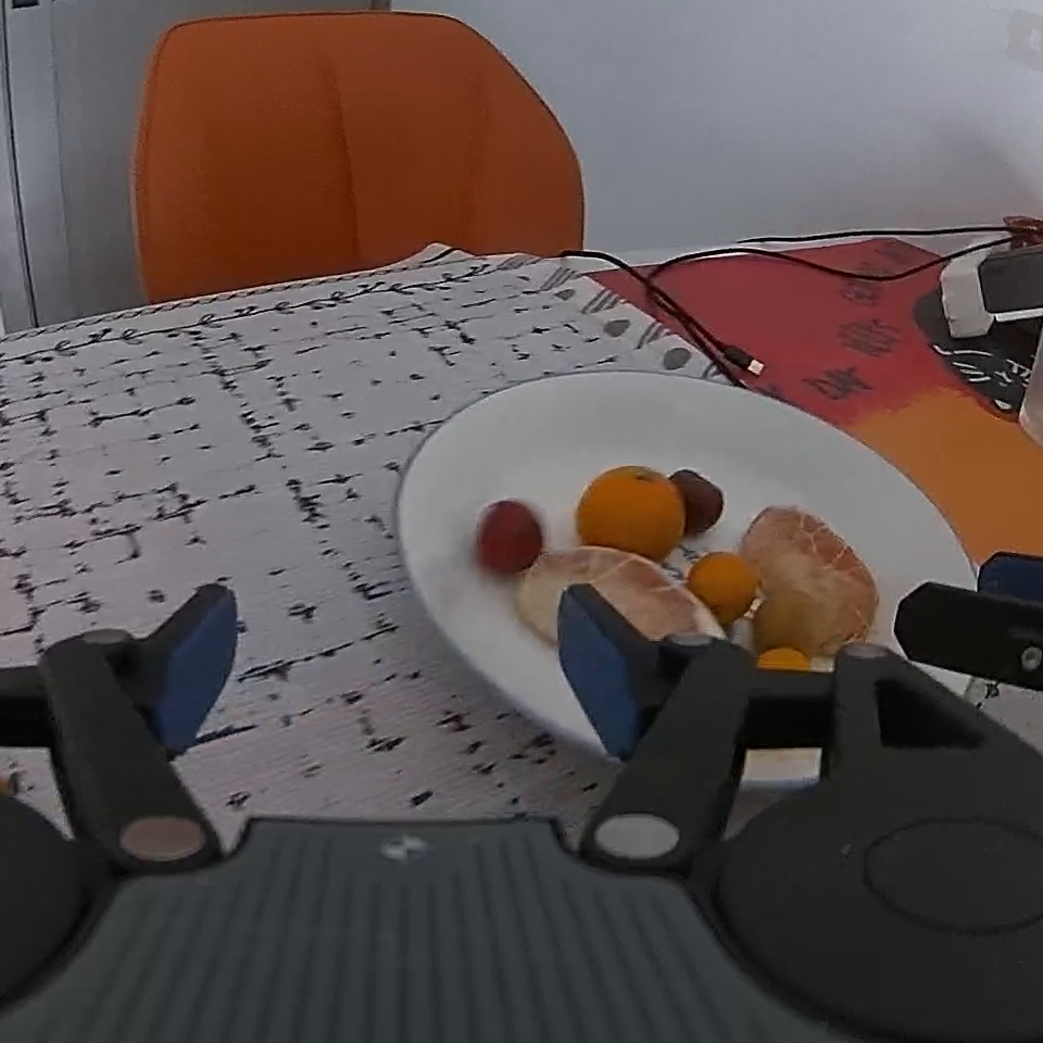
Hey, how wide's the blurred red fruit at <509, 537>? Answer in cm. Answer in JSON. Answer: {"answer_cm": 2.3}
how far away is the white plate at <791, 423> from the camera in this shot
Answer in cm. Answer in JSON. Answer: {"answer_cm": 31.3}
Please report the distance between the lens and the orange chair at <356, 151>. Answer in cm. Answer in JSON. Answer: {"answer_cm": 76.8}
